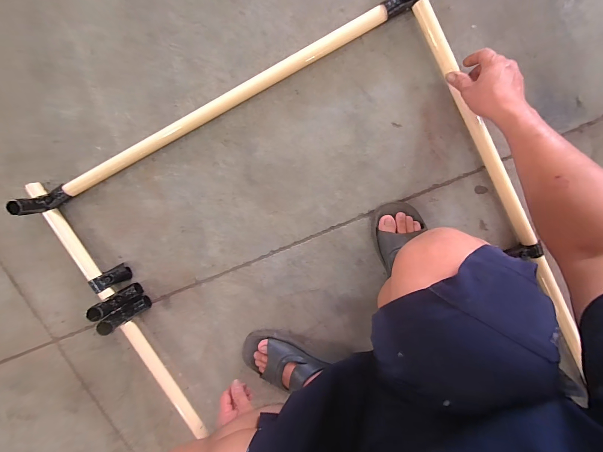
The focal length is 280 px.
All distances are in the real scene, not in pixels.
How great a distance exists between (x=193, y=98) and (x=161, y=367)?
2.000 ft

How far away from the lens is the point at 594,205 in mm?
317

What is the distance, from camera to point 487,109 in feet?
1.48

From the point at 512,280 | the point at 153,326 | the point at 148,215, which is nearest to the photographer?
the point at 512,280

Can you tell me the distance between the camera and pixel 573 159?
353 mm

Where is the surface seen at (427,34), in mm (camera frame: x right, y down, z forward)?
(236, -359, 530)

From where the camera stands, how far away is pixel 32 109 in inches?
22.47

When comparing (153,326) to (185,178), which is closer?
(185,178)

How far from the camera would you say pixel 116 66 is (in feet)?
1.86

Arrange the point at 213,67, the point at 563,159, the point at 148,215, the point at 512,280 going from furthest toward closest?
1. the point at 148,215
2. the point at 213,67
3. the point at 563,159
4. the point at 512,280

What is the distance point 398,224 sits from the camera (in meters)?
0.58

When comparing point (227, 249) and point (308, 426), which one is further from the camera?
point (227, 249)

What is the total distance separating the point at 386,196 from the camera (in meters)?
0.60

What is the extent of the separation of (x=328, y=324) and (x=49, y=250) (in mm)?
646

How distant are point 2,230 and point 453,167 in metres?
0.97

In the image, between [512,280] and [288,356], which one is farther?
[288,356]

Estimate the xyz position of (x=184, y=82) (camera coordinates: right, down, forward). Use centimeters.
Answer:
(-23.5, -28.8, 56.7)

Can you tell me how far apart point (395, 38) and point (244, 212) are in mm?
456

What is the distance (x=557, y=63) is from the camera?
1.822 feet

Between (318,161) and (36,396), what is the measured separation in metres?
0.96

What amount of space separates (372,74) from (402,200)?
0.26 m

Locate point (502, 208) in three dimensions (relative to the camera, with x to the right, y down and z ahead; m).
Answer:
(0.420, -0.037, 0.591)

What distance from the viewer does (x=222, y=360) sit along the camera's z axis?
69.1 cm
